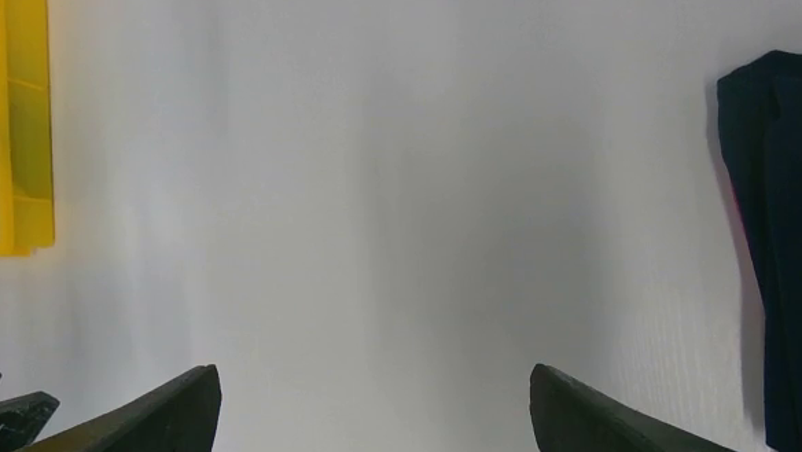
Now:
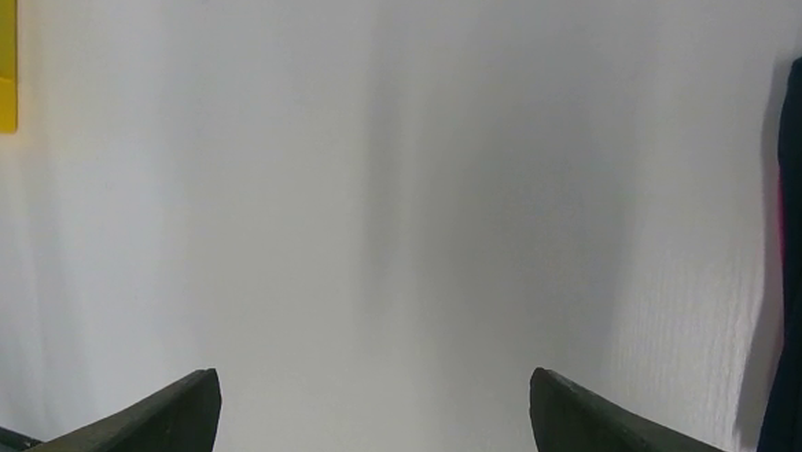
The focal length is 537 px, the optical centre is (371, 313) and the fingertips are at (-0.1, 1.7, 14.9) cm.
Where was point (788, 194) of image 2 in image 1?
[738, 188]
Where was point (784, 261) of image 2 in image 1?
[750, 251]
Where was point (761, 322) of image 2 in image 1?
[746, 315]
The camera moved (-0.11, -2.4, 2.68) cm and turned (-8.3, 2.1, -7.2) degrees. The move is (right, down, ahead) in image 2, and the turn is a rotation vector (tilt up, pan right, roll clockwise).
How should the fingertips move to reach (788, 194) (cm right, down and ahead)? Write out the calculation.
Same point in image 1: (738, 188)
Lens distortion: small
With the camera's turn undone = (738, 188) rotated by (8.3, -2.1, 7.2) degrees = (741, 155)
Parallax in x = 741 - 788 = -47 px
Pixels from centre = 741 - 371 = 370 px
Depth = (focal length · move right - pixels from centre · move ahead) / parallax = (537 · (-0.11) - 370 · 2.68) / (-47) = (-59.07 - 991.6) / (-47) = -1050.67 / (-47) = 22.4 cm
Right of the camera ≈ 17.8 cm
Down from the camera ≈ -5.0 cm
From the fingertips = (right, down, depth) - fingertips = (17.8, -5.0, 22.4) - (-0.1, 1.7, 14.9) = (17.9, -6.7, 7.5) cm
Is that point where the fingertips would close? no
